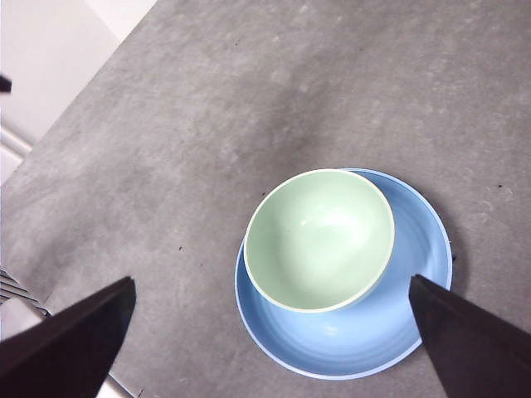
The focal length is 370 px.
- Would you say the bowl seen at (319, 238) is wider than 60 mm? Reply YES or NO.
- YES
- The plate seen at (351, 342) and the bowl seen at (319, 238): distance? Give it in millimeters. Reply in plain English.
- About 103 mm apart.
- As seen in the photo, which lies farther from the camera: the plate seen at (351, 342) or the bowl seen at (319, 238)? Reply in plain English.
- The bowl, I'd say.
